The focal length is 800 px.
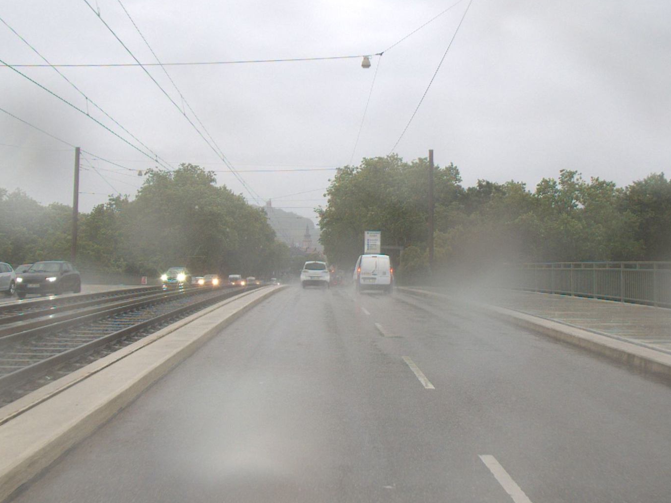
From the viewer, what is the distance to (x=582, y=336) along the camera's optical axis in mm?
14218

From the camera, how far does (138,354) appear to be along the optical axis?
10803 millimetres

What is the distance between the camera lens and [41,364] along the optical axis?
11.1 meters

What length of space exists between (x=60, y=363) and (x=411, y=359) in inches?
195

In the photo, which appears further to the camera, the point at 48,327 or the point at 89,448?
the point at 48,327

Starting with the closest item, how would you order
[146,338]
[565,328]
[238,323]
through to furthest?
1. [146,338]
2. [565,328]
3. [238,323]

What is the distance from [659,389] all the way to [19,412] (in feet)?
23.3

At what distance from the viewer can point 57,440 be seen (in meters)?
5.95

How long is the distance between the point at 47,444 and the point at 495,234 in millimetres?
71844

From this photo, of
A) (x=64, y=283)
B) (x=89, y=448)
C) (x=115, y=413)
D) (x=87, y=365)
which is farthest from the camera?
(x=64, y=283)

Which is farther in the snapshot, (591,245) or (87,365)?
(591,245)

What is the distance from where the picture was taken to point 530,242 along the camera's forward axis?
75798mm

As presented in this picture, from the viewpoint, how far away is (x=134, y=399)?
8.11 m

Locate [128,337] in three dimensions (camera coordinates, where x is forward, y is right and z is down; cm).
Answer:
(1380, -359, 142)

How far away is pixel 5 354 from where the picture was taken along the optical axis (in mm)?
11713

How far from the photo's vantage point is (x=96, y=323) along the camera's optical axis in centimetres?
1688

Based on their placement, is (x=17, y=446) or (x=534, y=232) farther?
(x=534, y=232)

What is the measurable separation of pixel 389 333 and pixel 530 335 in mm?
2950

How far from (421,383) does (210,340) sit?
515cm

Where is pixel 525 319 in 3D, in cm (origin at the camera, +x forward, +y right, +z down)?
(1820, 432, 147)

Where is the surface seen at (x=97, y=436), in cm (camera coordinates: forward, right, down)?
(669, -200, 147)

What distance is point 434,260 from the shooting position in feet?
261

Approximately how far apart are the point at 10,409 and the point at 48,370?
216cm
